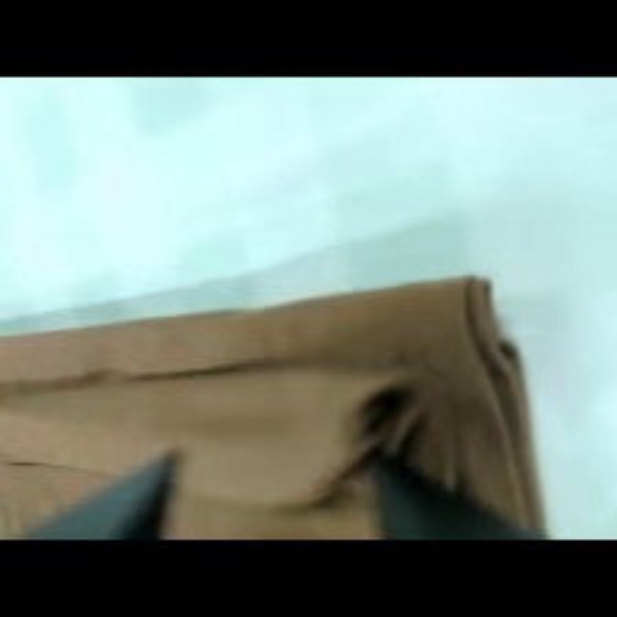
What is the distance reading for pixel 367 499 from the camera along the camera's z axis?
8.20 inches

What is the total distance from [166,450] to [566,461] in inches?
5.69

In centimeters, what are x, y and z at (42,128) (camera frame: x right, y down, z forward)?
(-10.1, -9.6, 28.3)

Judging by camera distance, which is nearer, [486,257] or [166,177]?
[486,257]

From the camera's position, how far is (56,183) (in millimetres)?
289

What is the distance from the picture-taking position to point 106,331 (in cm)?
27.1

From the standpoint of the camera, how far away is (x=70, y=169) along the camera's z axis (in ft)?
0.92

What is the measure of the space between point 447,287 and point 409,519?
0.208 feet

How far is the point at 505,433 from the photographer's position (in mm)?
175

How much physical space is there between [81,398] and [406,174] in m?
0.18

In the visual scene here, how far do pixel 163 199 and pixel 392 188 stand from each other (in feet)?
0.33

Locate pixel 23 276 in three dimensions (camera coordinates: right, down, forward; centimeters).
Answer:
(-12.9, -3.5, 33.5)

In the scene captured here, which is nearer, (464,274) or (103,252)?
(464,274)

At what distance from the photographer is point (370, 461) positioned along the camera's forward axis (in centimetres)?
19.4

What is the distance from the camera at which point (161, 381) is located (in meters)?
0.25

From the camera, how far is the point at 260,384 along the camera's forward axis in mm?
217

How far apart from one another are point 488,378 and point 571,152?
0.199ft

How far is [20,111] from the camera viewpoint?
29.0 centimetres

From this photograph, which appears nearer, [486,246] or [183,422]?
[486,246]

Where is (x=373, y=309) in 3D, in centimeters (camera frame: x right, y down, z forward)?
(3.1, -1.0, 18.8)
